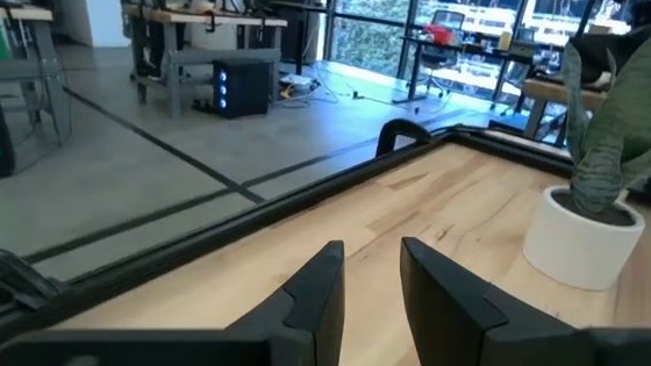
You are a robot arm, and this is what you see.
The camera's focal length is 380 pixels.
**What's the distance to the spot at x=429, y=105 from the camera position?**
Roughly 4.91 m from the viewpoint.

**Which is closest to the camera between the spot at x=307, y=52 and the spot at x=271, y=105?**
Pretty sure it's the spot at x=271, y=105.

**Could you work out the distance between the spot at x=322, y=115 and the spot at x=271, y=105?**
About 0.60 m.

